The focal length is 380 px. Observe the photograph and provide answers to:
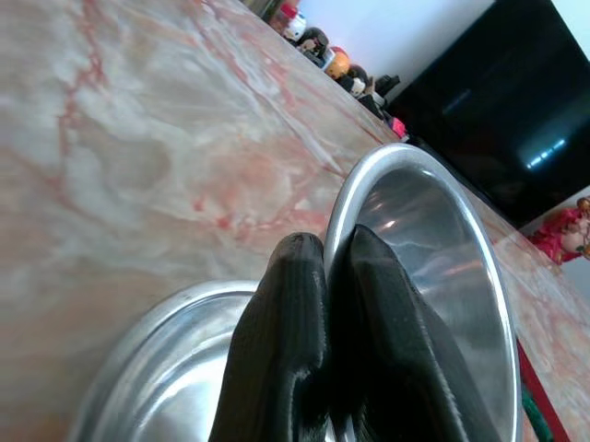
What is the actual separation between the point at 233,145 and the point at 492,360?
28.1 centimetres

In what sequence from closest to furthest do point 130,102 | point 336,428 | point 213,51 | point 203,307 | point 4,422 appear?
point 336,428 < point 4,422 < point 203,307 < point 130,102 < point 213,51

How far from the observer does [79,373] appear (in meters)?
0.159

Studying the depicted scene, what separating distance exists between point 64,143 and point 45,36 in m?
0.114

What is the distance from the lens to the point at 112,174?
0.240 m

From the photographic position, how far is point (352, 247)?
8.5 centimetres

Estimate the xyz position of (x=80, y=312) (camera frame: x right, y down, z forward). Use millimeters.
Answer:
(-103, 43, 176)

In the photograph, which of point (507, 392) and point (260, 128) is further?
point (260, 128)

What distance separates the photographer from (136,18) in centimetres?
38.9

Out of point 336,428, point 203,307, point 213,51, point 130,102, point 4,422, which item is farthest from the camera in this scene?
point 213,51

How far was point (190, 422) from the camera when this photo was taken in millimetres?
158

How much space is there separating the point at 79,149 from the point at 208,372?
164 mm

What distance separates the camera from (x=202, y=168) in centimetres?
30.4

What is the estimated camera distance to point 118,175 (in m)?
0.243

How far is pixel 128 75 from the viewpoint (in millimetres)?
319

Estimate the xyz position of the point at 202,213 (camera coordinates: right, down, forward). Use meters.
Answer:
(-0.070, -0.006, 0.271)

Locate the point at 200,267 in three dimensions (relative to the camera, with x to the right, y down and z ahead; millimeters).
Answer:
(-63, 30, 240)

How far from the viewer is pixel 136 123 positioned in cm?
28.6

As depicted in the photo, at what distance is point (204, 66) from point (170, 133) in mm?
157

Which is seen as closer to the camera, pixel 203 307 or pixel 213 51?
pixel 203 307

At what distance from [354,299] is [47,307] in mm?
161

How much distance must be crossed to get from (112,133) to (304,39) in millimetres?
1185

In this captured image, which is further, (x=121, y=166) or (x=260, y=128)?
(x=260, y=128)
